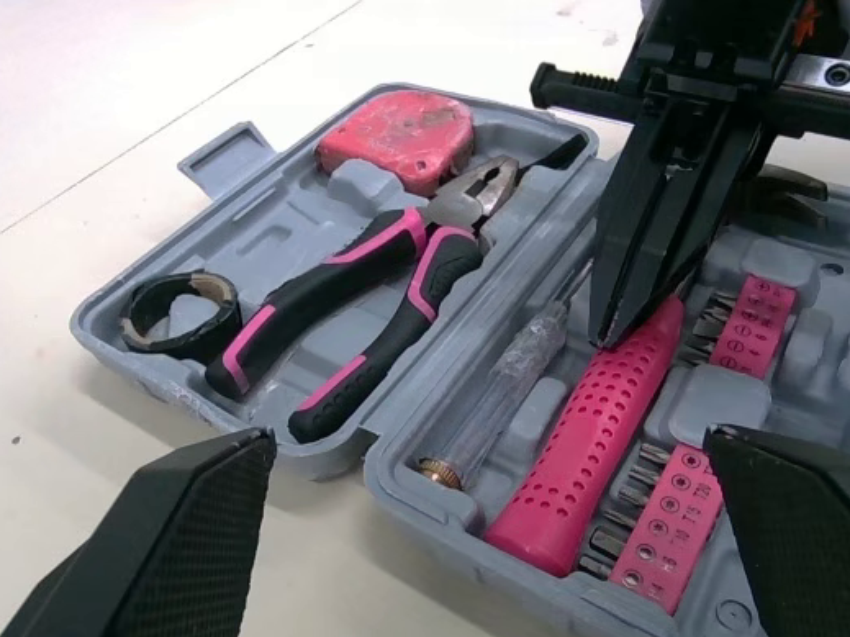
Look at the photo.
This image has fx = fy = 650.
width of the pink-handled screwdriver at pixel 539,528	2.0 centimeters
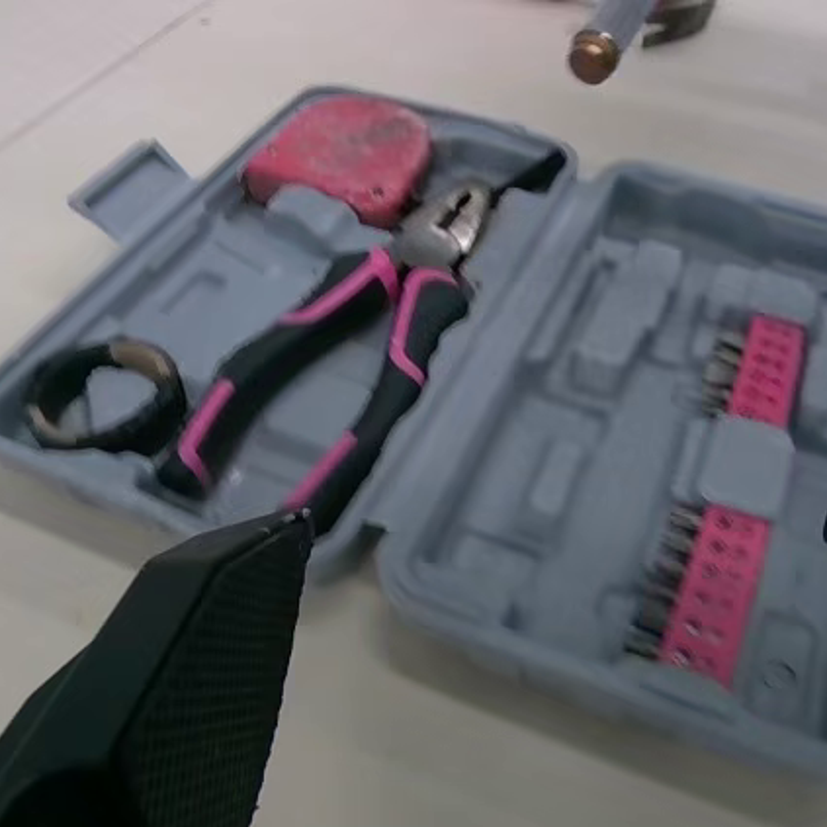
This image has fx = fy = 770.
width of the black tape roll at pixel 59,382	4.5 centimeters
